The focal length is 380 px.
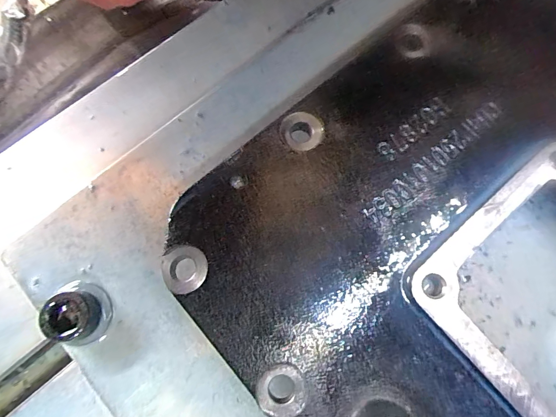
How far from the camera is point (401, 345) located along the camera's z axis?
0.16 m

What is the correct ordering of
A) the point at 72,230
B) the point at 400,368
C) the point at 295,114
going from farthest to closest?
the point at 72,230 > the point at 295,114 > the point at 400,368

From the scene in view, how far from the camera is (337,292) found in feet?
0.55

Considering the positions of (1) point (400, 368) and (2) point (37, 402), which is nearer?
(1) point (400, 368)

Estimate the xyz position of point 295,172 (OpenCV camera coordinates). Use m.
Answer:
(0.008, -0.017, 0.180)

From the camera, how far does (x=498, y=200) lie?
0.18 meters

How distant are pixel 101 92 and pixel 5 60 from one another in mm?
327

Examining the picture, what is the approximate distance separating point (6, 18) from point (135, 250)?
42.9cm

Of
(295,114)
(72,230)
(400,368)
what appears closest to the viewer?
(400,368)

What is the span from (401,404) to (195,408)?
100mm

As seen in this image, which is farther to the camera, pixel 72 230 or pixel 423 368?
pixel 72 230

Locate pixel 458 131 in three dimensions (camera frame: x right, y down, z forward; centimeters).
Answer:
(9.0, -3.9, 18.8)

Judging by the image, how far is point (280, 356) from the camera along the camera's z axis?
162mm

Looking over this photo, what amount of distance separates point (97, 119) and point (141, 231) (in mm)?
99

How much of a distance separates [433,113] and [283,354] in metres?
0.14

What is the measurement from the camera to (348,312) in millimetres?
167

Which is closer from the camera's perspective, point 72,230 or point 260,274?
point 260,274

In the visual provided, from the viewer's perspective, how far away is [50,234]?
207 mm

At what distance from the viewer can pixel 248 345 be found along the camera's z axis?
16.3 centimetres

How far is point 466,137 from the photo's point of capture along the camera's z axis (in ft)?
0.61

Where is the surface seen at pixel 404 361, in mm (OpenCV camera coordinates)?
(54, 66, 161)

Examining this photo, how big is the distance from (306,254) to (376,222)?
3.7cm

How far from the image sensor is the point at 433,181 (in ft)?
0.59
